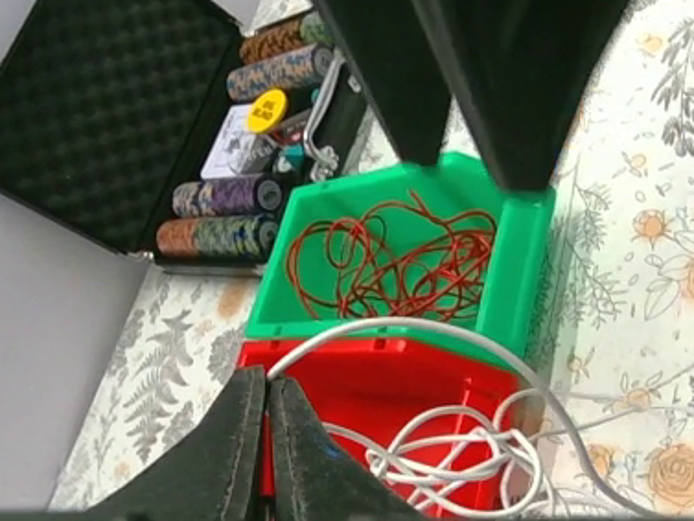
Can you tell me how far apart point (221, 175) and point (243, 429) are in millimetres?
648

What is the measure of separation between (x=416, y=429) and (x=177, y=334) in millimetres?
329

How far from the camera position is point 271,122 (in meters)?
0.713

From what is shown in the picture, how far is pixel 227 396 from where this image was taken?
0.123 m

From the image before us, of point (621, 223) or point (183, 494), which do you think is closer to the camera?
point (183, 494)

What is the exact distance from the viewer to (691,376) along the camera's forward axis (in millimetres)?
374

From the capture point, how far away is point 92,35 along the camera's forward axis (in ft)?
2.372

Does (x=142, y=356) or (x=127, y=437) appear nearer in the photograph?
(x=127, y=437)

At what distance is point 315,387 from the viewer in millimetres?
500

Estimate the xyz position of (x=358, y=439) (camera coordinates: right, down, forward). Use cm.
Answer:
(0.7, 11.9, 47.7)

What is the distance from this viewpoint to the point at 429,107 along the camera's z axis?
0.240 metres

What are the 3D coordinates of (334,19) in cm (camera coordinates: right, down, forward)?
(-0.4, -7.3, 22.5)

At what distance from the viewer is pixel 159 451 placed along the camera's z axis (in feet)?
2.059

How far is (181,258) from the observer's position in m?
0.699

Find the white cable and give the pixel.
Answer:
[437,451]

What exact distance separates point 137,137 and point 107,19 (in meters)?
0.122

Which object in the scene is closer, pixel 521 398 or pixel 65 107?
pixel 521 398

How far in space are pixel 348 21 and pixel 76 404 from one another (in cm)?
63.3
